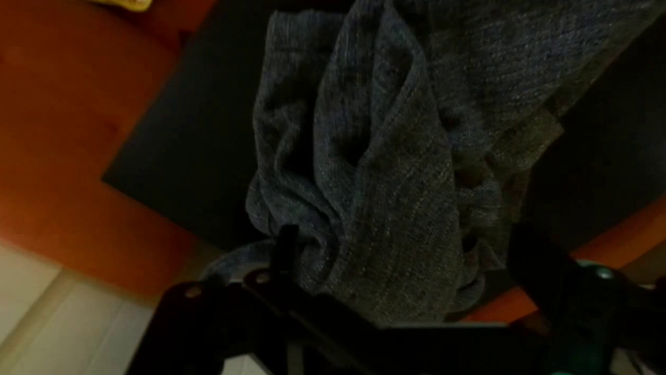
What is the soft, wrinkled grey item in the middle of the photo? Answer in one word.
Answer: Cloth
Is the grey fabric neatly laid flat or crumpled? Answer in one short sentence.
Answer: The grey fabric is crumpled.
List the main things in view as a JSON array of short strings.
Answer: ["grey cloth", "black mat or board", "orange-brown table", "light tiled floor", "black gripper", "yellow object at the top edge"]
Estimate the extra distance from the camera to the spot at (x=184, y=141) compared with the cloth seen at (x=404, y=182). Report lengths in cm.
Answer: roughly 7.5 cm
